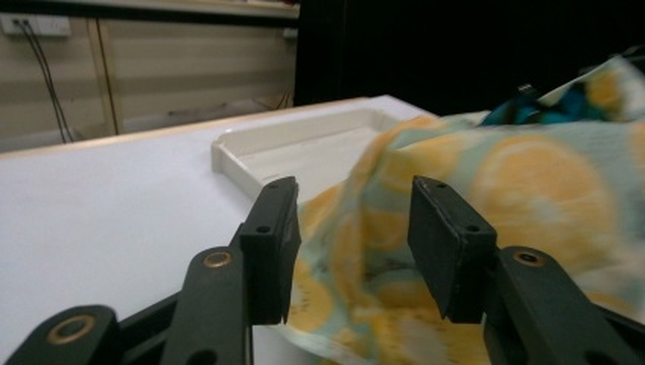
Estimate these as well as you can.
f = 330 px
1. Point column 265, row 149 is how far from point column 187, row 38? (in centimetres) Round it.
approx 97 centimetres
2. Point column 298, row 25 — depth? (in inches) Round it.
Around 53 inches.
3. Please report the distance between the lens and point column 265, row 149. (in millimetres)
463 millimetres or so.
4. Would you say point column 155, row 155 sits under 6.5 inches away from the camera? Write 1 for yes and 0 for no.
0
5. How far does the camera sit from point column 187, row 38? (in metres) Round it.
Looks like 1.20 metres.
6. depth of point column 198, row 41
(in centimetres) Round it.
Roughly 123 centimetres from the viewpoint.
